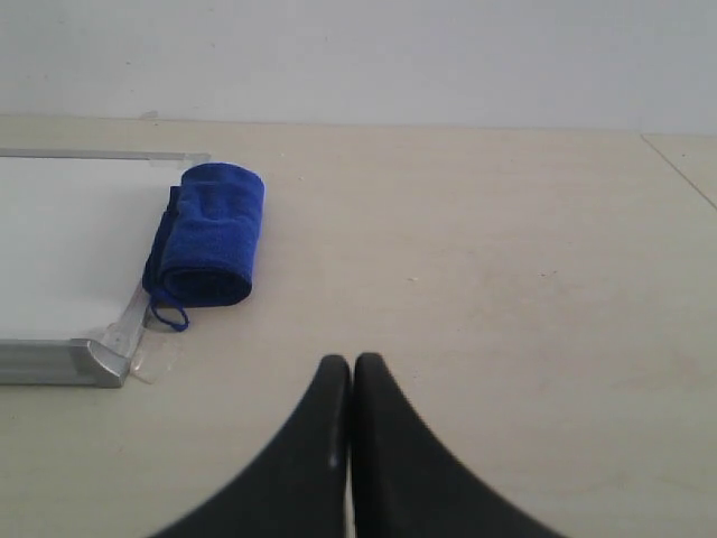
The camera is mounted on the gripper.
Any idea how far the blue cloth at (207, 235) is from the tabletop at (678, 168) in cm? -> 50.6
Before the grasp: does the blue cloth fit within a 10 cm grip aperture? Return a boolean. -> true
Let me know the depth of the tabletop. Report lengths in cm. -> 60.5
What's the depth to the whiteboard in cm? -> 46.7
